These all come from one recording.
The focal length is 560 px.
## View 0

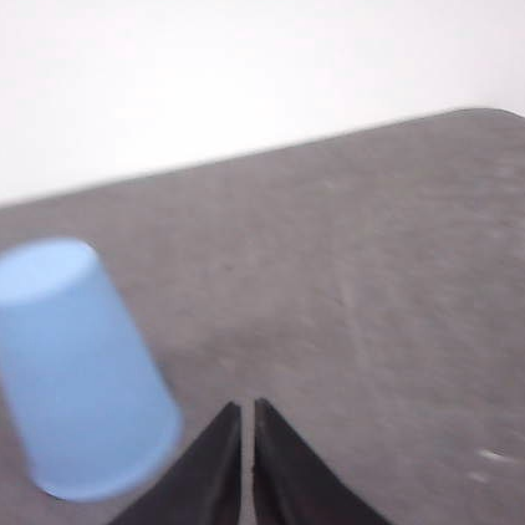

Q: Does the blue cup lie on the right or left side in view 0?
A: left
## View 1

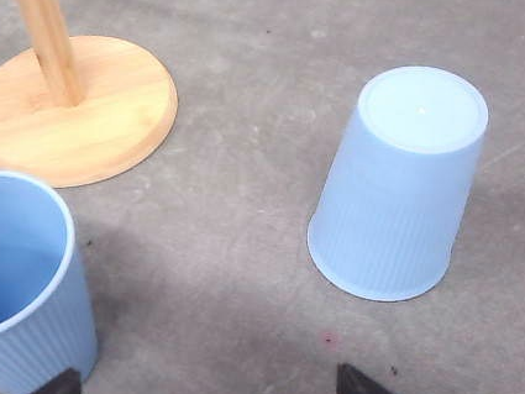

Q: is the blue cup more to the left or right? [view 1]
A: right
